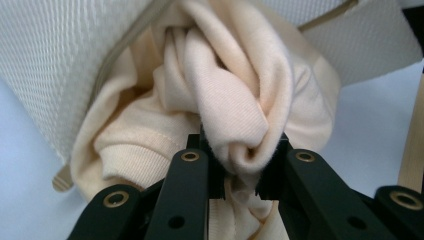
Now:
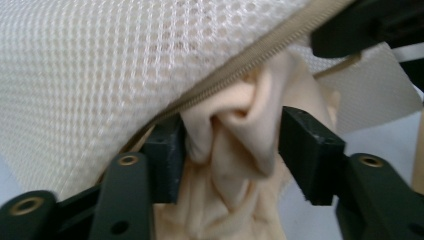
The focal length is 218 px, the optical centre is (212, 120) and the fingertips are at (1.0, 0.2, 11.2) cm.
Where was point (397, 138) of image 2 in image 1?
[391, 97]
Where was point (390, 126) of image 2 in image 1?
[384, 81]
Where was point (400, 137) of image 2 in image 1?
[394, 96]
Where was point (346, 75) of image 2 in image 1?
[341, 22]
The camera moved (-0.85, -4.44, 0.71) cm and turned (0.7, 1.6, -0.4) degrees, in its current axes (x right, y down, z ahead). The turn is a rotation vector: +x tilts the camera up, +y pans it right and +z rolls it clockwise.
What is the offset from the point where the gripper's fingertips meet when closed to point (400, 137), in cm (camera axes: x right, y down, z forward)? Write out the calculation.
In image 1: (394, 96)
Lens distortion: small
With the camera's turn undone = (394, 96) rotated by (-0.7, -1.6, 0.4) degrees = (384, 100)
Disparity in y = 100 - 137 = -37 px
Pixels from centre = 100 - 120 = -20 px
Depth = (focal length * move down - pixels from centre * move ahead) / disparity = (218 * (-4.44) - (-20) * 0.71) / (-37) = (-967.92 - (-14.2)) / (-37) = -953.72 / (-37) = 25.8 cm
Right of the camera: about 22.6 cm
Down from the camera: about 2.1 cm
Offset = (right, down, depth) - fingertips = (22.6, 2.1, 25.8) - (1.0, 0.2, 11.2) = (21.6, 1.9, 14.6) cm
Between the fingers? no
